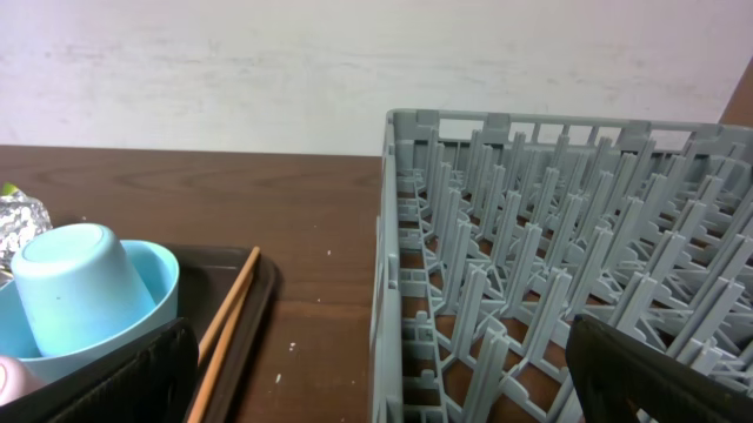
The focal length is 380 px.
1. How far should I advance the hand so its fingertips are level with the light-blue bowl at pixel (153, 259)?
about 19.2 centimetres
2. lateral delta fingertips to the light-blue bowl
18.1 centimetres left
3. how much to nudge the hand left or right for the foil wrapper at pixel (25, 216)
32.8 centimetres left
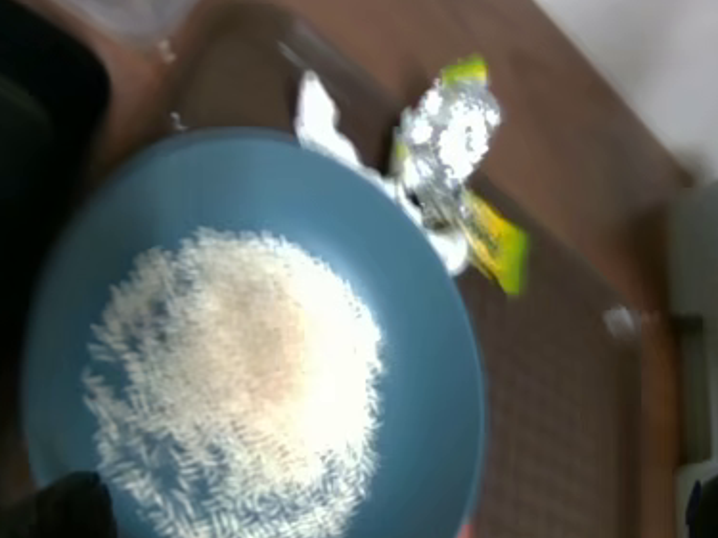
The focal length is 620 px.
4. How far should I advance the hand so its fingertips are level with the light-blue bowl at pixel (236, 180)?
about 19.4 centimetres
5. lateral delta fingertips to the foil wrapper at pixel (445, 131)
2.5 centimetres right
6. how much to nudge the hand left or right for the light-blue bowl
7.2 centimetres left
